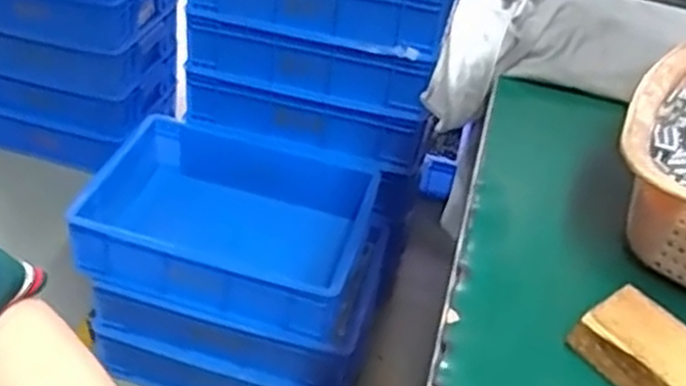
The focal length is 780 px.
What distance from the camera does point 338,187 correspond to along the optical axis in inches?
50.59

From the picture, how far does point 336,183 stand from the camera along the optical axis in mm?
1285

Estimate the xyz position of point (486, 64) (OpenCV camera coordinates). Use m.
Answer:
(0.113, -0.102, 0.634)

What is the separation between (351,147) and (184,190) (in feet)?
0.966

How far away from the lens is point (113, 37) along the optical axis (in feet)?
4.702

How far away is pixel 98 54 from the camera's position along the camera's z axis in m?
1.460

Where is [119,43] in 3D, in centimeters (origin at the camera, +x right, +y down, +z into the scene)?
(-42.2, -28.3, 143.8)

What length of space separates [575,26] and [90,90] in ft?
3.641

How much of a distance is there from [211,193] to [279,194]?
0.115 m

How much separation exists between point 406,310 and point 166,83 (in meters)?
0.744

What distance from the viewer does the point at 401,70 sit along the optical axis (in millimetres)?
1156

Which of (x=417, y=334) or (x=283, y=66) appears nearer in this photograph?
(x=283, y=66)

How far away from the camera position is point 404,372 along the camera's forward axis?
1352mm

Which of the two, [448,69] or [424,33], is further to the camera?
[424,33]

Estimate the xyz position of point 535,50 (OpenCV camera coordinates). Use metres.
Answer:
(0.146, -0.110, 0.616)

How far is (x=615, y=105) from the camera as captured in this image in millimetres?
615

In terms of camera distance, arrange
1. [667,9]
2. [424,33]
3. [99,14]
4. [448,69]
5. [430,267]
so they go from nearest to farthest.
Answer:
1. [448,69]
2. [667,9]
3. [424,33]
4. [99,14]
5. [430,267]

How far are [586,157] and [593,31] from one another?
0.123 metres

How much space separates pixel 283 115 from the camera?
49.22 inches

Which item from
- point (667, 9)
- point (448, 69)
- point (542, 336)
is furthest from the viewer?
point (667, 9)

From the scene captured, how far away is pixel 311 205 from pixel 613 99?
29.02 inches

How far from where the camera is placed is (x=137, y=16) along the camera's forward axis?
1455 millimetres
